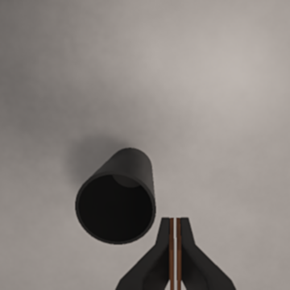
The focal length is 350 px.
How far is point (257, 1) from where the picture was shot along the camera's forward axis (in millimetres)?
337

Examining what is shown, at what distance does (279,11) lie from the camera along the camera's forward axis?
0.338 m

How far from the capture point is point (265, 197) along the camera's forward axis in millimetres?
395

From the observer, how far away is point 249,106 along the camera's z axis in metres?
0.368

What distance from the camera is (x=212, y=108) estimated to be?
0.372 metres

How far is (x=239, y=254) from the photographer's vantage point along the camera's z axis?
420 millimetres

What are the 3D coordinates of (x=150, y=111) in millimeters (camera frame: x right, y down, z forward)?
(6, -36, 379)

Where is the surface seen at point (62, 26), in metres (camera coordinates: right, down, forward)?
(-0.084, -0.121, 0.363)

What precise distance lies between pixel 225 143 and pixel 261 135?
0.040m

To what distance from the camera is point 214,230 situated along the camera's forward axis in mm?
414

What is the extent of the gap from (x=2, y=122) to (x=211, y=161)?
0.237 meters

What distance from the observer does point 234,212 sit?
405mm

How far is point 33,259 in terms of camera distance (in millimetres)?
448

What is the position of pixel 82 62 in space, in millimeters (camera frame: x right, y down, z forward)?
(-65, -87, 371)
